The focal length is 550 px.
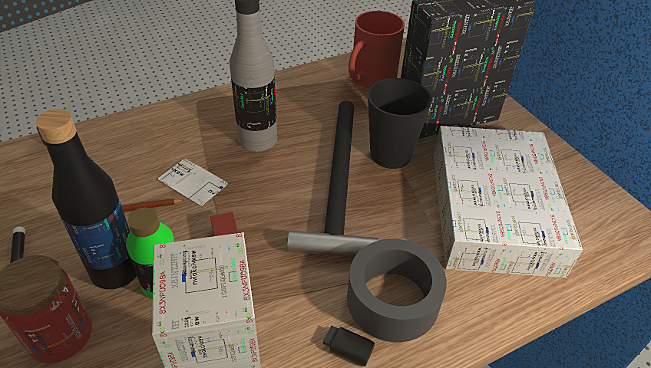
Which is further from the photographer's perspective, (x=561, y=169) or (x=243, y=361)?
(x=561, y=169)

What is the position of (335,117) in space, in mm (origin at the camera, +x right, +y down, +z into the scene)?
(15, -107, 877)

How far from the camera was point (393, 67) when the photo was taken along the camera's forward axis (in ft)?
3.010

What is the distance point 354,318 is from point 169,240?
0.223m

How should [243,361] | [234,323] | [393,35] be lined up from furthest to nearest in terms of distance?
[393,35] > [243,361] > [234,323]

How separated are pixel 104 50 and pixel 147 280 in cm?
219.9

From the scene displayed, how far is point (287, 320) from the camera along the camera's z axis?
0.619m

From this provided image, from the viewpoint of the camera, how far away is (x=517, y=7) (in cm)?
73.6

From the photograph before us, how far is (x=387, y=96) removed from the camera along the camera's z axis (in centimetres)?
78.6

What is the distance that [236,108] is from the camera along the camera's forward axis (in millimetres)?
774

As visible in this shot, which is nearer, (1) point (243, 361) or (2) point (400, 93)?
(1) point (243, 361)

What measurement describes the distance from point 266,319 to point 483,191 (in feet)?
1.026

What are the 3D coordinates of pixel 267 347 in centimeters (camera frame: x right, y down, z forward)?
(-6.3, 17.9, 59.5)

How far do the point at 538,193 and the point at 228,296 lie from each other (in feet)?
1.509

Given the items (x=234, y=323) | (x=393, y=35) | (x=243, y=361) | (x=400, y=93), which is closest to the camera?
(x=234, y=323)

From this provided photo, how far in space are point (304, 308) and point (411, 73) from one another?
1.228 feet

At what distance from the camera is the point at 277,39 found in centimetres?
262.7

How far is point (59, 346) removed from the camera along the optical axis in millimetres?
555

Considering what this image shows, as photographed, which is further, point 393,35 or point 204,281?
point 393,35

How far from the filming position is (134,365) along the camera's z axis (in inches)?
22.70

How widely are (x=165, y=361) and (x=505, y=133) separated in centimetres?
56.6

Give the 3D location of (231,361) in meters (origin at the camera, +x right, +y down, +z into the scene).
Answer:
(-0.072, 0.135, 0.416)

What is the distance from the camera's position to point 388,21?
3.035 ft
